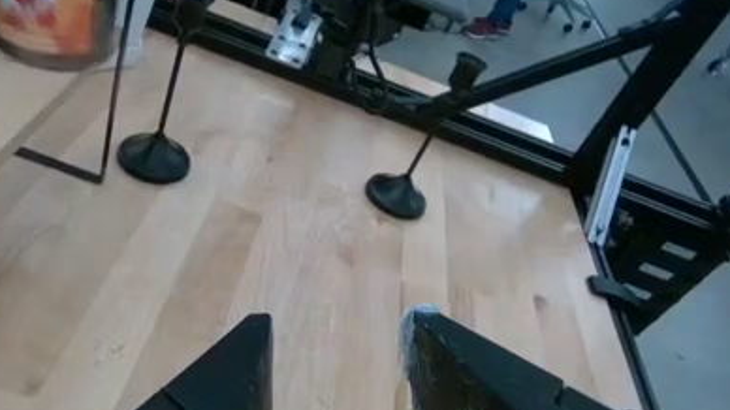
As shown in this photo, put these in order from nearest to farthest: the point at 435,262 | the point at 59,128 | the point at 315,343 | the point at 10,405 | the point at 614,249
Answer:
the point at 10,405, the point at 315,343, the point at 59,128, the point at 435,262, the point at 614,249

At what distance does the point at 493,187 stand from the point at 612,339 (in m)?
0.23

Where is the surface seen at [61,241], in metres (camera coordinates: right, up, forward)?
(-0.235, -0.028, 0.445)

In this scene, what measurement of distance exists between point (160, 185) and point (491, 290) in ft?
1.10

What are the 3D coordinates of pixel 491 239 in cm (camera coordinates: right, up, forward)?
(13.6, -3.9, 69.2)

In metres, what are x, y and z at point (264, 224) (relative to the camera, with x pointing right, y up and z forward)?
(-0.094, -0.018, 0.556)

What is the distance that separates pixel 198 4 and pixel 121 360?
27.6 cm

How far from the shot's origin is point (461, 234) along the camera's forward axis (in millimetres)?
675

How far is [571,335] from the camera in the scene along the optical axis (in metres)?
0.61

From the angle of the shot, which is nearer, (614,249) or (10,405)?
(10,405)

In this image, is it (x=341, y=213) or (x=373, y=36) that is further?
(x=373, y=36)

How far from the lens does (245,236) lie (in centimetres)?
53.4

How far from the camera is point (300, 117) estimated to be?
28.83 inches

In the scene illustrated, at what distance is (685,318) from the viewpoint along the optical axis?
251.2 cm

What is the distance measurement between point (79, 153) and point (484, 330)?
40.2cm

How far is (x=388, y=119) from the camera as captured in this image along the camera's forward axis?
819 millimetres

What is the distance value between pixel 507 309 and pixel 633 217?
0.37 m

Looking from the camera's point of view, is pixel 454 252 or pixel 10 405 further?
pixel 454 252

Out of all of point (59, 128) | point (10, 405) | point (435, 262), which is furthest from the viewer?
point (435, 262)

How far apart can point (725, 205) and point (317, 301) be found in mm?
675

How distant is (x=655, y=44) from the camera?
2.476 ft

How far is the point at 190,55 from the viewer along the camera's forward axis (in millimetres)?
749

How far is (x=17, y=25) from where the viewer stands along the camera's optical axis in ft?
1.08
